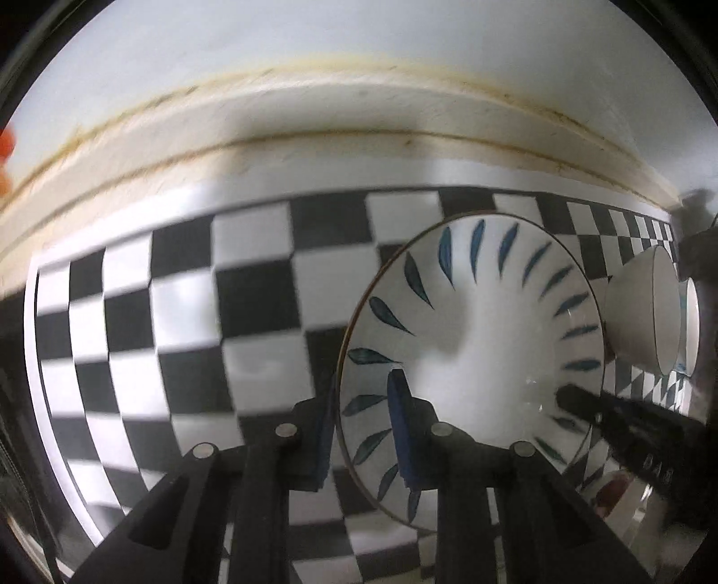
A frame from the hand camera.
checkered mat visible? Yes
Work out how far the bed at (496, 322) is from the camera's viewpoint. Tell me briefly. This photo doesn't show any bed.
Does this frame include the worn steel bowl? No
At what distance from the camera does the plate at (471, 359) appear? Tell me briefly. Somewhere near 15.3 centimeters.
please estimate depth for pixel (329, 133)
Tell me briefly. About 15.4 centimeters from the camera.
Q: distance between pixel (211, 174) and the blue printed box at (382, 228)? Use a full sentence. This image doesn't seem to have a blue printed box in it.
